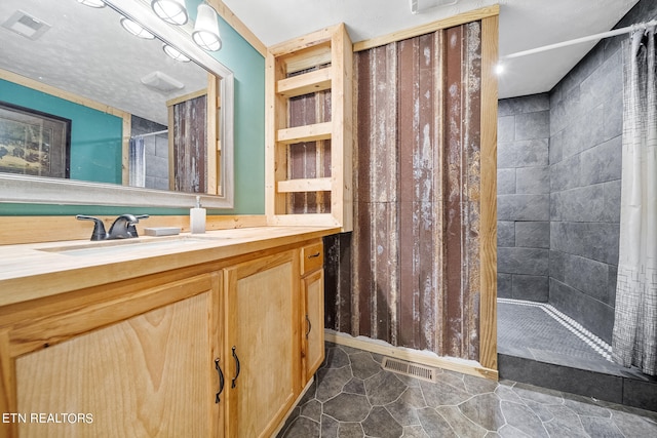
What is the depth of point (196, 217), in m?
1.303
